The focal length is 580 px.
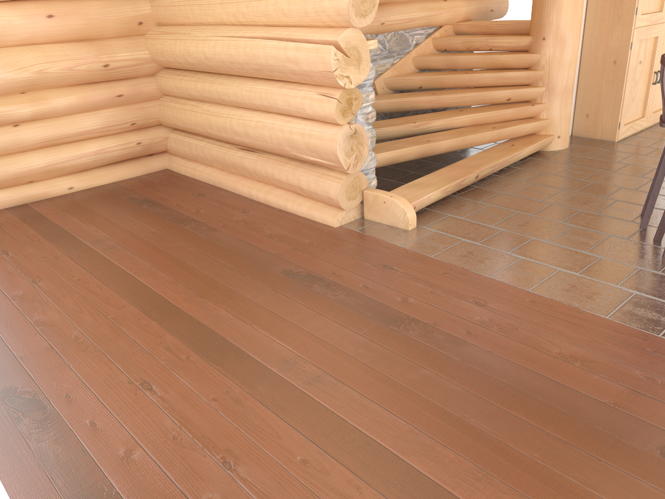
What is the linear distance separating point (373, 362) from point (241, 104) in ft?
11.1

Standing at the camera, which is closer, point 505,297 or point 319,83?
point 505,297

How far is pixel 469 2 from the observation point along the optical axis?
731cm

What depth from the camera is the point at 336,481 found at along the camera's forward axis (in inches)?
96.0

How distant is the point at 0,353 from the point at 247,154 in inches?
123

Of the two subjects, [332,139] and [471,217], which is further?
[471,217]

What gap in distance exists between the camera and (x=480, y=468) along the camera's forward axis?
2461 millimetres

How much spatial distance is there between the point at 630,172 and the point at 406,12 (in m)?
3.03

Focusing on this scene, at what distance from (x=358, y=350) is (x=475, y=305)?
0.89 metres

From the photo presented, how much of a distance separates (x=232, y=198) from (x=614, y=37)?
16.0ft

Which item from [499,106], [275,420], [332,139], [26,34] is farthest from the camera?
[499,106]

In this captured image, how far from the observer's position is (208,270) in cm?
439

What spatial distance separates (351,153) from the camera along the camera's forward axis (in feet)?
15.8

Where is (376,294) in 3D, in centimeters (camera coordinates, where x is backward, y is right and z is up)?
(-391, 30, -31)

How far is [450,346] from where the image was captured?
3.30 metres

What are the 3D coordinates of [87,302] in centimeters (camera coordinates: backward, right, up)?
(-403, -171, -37)

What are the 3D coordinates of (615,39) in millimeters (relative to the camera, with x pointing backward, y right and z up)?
(-6807, 3343, 2475)

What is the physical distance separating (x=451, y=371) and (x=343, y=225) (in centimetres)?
226

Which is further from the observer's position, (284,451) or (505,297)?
(505,297)

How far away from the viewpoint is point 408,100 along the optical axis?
6.45m

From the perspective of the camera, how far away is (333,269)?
4298 millimetres

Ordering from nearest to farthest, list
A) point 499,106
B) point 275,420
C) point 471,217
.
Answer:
point 275,420
point 471,217
point 499,106

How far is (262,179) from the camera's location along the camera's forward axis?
19.0ft
